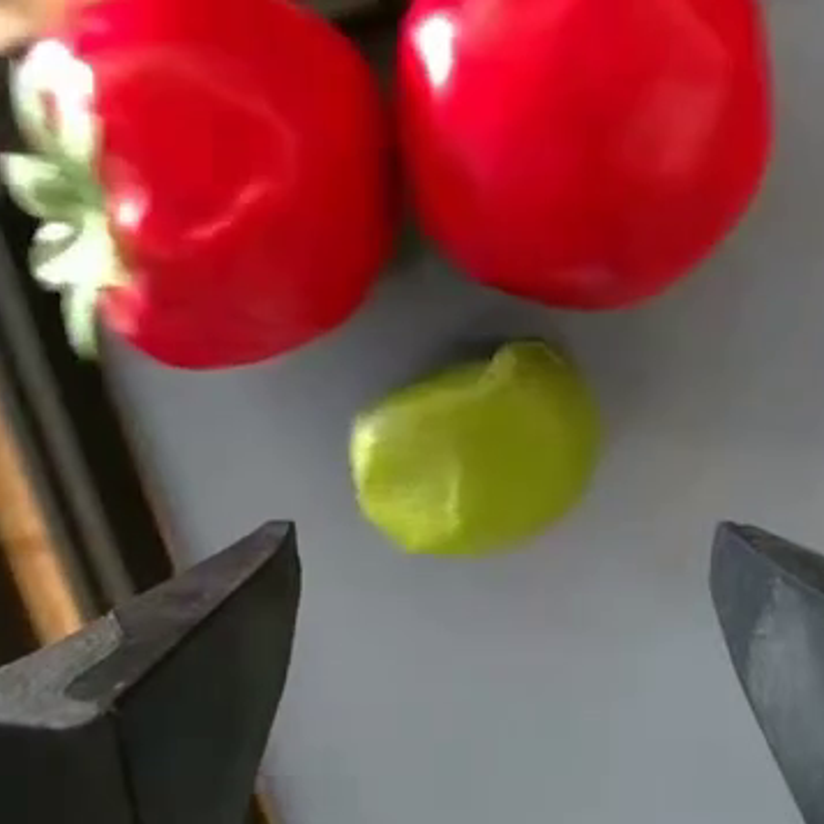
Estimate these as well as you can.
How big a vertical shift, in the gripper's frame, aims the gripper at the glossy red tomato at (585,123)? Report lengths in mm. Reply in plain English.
Estimate: 60 mm up.
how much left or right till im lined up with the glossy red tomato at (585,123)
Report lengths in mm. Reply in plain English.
Looks like 11 mm right.
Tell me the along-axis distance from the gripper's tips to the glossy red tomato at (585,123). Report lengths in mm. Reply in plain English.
23 mm or so.
